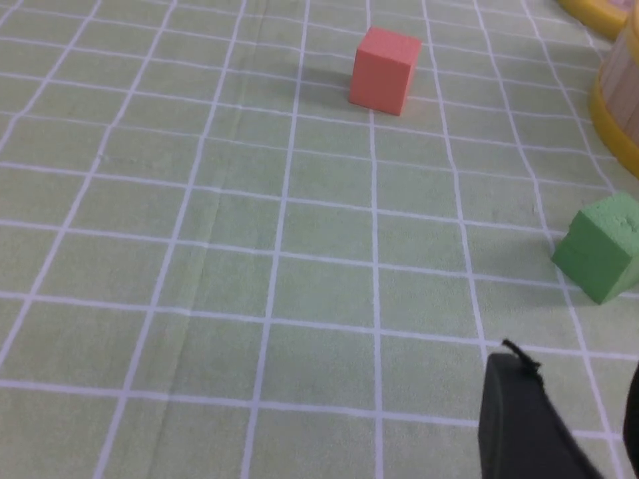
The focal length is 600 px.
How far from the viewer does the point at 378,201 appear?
325 millimetres

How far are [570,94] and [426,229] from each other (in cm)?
20.3

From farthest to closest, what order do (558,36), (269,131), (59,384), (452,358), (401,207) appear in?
(558,36)
(269,131)
(401,207)
(452,358)
(59,384)

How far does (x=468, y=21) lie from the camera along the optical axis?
0.501m

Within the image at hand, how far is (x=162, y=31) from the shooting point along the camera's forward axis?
419 millimetres

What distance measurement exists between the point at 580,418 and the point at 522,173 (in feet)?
0.534

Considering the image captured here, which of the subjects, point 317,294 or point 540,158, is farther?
point 540,158

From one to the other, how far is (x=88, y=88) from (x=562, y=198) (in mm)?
285

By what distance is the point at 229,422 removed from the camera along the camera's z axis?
224 mm

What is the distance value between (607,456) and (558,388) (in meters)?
0.032

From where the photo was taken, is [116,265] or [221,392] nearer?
[221,392]

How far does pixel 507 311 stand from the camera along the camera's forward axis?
0.281 m

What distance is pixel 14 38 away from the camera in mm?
390

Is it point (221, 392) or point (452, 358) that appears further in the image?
point (452, 358)

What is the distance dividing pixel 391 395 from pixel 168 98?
22.6 cm

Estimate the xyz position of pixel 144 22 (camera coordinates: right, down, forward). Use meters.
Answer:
(-0.121, -0.150, 0.425)

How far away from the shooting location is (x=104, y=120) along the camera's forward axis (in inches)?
13.50

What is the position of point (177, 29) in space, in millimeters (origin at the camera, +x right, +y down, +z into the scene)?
(-98, -146, 425)

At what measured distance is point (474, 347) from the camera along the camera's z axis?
0.865ft

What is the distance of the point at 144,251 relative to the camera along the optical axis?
0.915 ft

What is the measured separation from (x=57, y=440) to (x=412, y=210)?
198mm

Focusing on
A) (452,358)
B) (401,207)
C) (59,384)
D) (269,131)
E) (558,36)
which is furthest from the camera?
(558,36)

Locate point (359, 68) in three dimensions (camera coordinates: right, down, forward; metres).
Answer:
(0.025, -0.106, 0.373)
